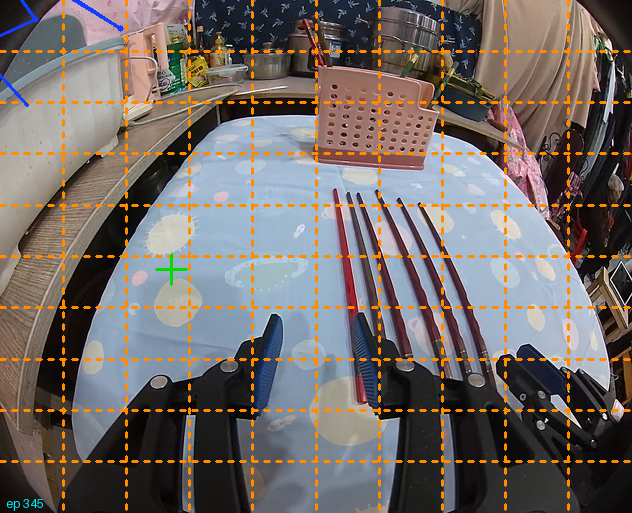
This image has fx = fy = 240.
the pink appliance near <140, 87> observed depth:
390 millimetres
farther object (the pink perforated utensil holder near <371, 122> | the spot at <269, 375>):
the pink perforated utensil holder near <371, 122>
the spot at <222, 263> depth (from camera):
215 millimetres
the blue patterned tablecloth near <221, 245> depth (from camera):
229 millimetres
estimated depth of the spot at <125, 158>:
233 millimetres
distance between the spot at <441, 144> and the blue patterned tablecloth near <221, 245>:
515 millimetres
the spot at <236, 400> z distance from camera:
63 millimetres
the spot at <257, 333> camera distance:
175 millimetres
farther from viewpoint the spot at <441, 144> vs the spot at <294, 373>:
the spot at <441, 144>
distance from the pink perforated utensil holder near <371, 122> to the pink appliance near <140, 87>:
604 millimetres
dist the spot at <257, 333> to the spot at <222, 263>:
79 millimetres
